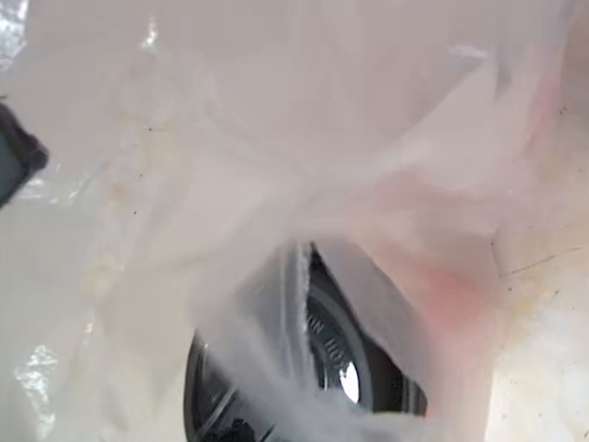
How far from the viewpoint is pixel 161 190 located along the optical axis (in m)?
0.433

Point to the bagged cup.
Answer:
(280, 403)

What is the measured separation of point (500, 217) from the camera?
1.174 feet

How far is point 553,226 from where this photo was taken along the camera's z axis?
345 mm

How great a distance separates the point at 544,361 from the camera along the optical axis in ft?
1.099

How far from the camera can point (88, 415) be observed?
16.58 inches
